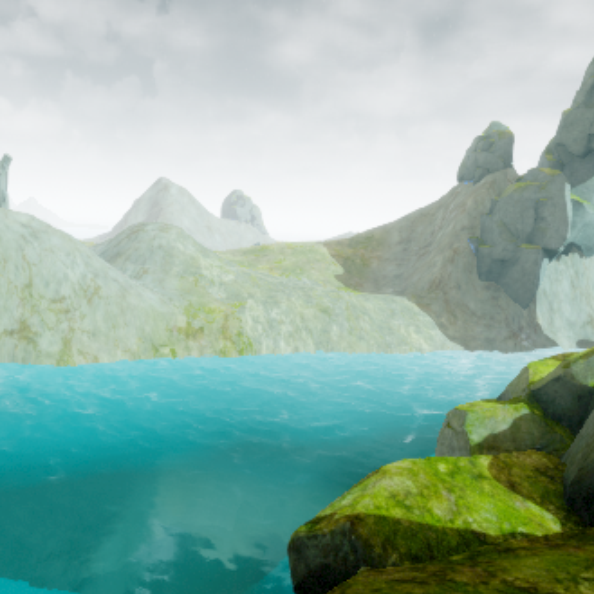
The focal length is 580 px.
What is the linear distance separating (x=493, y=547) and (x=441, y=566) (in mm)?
1191

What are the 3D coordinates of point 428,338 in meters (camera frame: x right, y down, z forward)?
(10.19, 3.67, 47.97)

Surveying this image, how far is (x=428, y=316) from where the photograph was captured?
5040 cm

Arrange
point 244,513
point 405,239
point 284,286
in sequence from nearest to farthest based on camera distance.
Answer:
point 244,513, point 284,286, point 405,239

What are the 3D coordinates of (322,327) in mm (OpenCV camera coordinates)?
(1672, 2550, 43823)

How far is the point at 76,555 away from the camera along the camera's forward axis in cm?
2411

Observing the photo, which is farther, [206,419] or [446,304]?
[446,304]

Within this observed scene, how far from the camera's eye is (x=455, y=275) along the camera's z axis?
54.0m

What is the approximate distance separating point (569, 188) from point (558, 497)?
48.9 metres

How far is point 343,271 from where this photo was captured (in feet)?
188

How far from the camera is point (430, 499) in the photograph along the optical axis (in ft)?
32.6

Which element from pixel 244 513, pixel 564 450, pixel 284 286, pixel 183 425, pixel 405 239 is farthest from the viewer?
pixel 405 239

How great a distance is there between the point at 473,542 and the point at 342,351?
33.8 m

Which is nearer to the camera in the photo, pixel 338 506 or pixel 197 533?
pixel 338 506

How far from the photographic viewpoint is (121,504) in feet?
89.4

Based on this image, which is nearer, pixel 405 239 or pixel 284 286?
pixel 284 286

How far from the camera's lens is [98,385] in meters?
31.7

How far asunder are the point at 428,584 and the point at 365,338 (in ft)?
125

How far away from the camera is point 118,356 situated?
3413 centimetres

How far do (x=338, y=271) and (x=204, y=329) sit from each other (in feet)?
69.5

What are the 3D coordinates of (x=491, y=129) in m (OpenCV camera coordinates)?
(18.33, -15.60, 62.67)

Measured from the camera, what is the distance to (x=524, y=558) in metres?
7.64

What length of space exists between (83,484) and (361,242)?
42.4 metres
